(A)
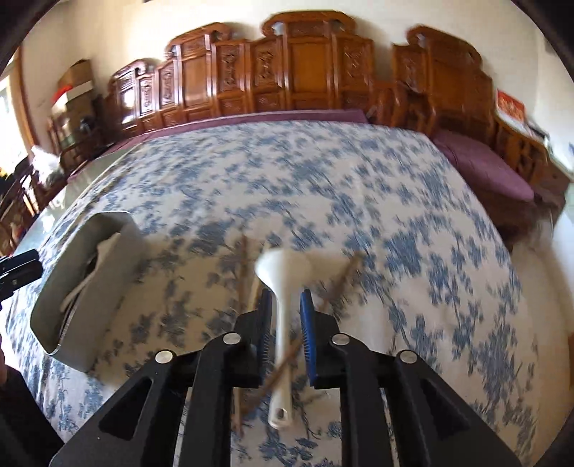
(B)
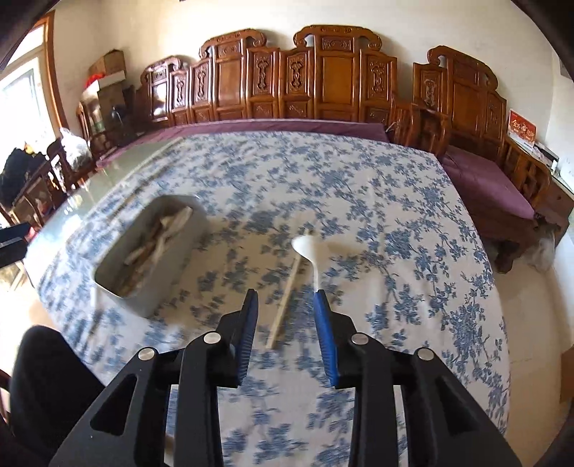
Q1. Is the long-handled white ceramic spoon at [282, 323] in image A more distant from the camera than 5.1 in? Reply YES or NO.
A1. YES

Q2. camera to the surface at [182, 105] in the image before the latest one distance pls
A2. 44.9 in or so.

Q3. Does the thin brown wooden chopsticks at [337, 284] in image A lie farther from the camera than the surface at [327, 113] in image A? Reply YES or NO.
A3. NO

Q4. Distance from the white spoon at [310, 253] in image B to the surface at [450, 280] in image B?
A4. It comes to 8.7 in.

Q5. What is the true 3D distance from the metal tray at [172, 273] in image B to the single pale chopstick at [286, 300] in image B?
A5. About 6.5 in apart.

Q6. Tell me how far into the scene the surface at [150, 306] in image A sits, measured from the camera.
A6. Depth: 7.8 in.

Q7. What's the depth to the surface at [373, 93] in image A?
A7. 35.7 in.

